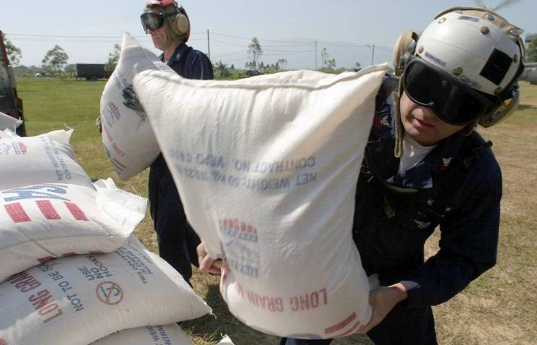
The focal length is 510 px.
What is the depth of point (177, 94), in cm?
107.8
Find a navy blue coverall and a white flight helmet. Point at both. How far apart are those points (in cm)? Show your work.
Navy blue coverall: at (166, 188), depth: about 216.9 cm
White flight helmet: at (462, 68), depth: about 107.7 cm
Offset across the image: about 89.4 cm
Depth offset = 216.9 - 107.7 = 109.2 cm
Total distance = sqrt(offset across the image^2 + depth offset^2) = sqrt(89.4^2 + 109.2^2) = 141.1 cm
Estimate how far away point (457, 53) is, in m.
1.075
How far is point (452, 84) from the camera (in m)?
1.090
